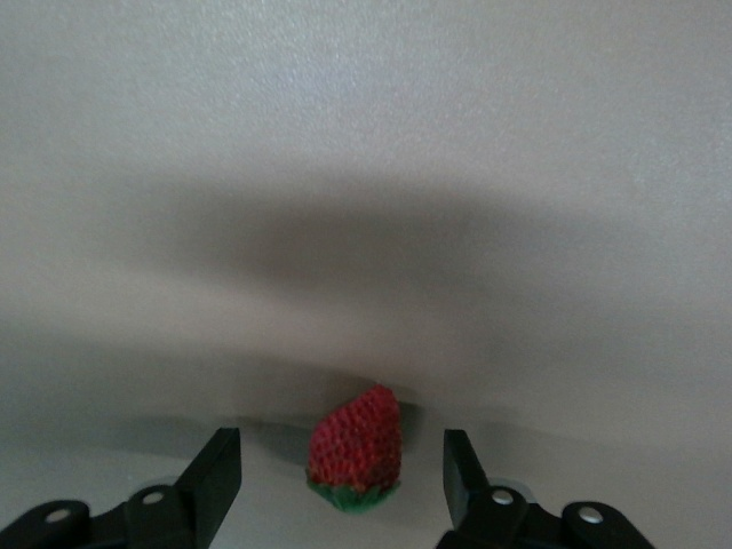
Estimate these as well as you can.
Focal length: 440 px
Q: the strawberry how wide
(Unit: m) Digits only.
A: 0.028
